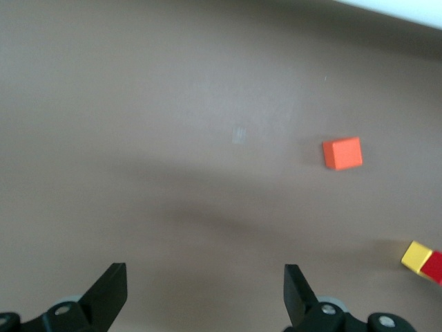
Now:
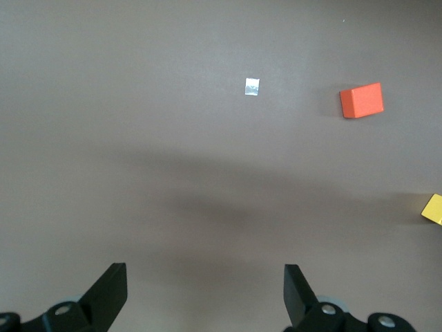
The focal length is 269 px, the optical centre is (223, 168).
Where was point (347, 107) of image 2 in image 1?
[329, 158]
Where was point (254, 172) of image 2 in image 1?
[239, 216]
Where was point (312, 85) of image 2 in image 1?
[296, 135]
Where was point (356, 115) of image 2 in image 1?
[337, 166]
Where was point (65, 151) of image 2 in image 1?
[53, 189]
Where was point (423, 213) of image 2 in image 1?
[402, 260]
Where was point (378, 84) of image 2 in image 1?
[357, 138]
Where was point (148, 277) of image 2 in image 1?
[129, 319]
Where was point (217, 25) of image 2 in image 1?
[207, 77]
